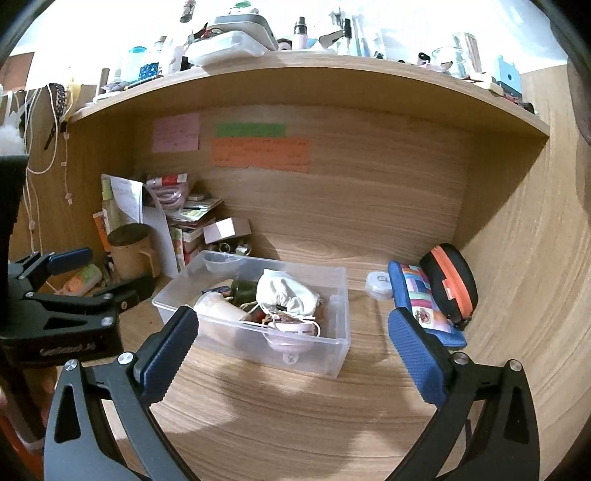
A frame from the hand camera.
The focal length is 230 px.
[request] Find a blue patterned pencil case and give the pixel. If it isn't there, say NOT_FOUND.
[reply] 421,300
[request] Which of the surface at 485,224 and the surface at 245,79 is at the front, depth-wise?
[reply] the surface at 245,79
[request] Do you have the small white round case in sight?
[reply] yes
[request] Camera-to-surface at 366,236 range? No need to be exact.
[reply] 44 centimeters
